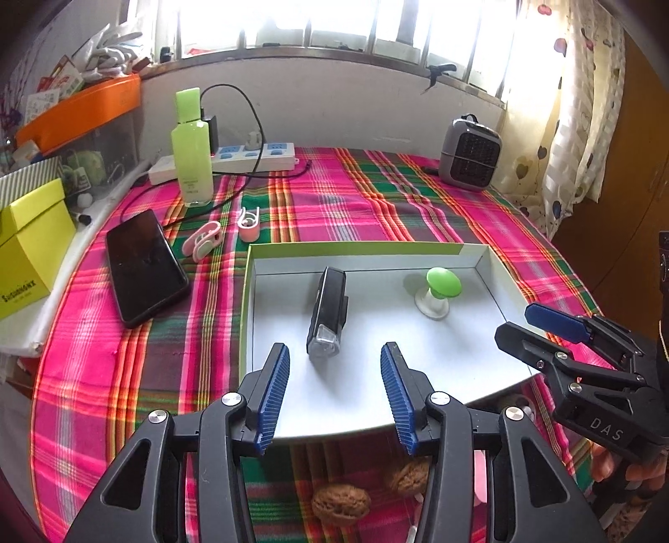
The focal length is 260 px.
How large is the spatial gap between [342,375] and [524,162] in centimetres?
77.6

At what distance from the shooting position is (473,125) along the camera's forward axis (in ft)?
1.118

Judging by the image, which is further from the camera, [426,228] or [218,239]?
[426,228]

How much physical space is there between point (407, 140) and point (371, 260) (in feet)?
1.656

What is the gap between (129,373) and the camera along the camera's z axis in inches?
5.66

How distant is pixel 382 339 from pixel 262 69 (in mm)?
555

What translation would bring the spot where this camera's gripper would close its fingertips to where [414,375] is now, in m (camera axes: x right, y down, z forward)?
(0.031, 0.001, -0.039)

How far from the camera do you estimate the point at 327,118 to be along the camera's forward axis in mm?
495

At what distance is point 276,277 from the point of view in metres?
0.223

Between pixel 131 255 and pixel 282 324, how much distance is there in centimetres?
18.4

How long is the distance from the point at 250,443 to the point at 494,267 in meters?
0.266

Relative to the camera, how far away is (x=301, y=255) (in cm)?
21.5

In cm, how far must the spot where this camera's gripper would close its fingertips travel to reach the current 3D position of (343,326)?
5.2

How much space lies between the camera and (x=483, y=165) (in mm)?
383

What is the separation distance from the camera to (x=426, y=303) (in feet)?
0.702

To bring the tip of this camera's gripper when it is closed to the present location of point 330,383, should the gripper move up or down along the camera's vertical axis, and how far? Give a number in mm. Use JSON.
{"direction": "down", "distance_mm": 33}

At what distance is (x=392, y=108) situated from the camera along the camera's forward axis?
0.498 meters

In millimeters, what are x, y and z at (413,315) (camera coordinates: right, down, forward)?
(68, 27, 213)

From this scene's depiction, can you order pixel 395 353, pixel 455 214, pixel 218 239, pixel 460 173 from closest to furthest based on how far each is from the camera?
pixel 395 353, pixel 218 239, pixel 455 214, pixel 460 173

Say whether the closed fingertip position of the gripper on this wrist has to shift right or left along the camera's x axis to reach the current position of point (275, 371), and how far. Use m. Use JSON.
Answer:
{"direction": "left", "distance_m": 0.023}

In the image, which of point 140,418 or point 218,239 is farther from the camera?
point 218,239

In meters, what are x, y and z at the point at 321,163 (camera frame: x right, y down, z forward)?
(-0.023, -0.212, 0.416)

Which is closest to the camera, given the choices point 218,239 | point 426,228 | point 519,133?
point 218,239

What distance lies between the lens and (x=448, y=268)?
0.257 metres

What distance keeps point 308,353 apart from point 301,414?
44mm

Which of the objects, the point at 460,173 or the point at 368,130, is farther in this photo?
the point at 368,130

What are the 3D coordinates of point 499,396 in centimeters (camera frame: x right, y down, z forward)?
(12.6, 8.6, 15.3)
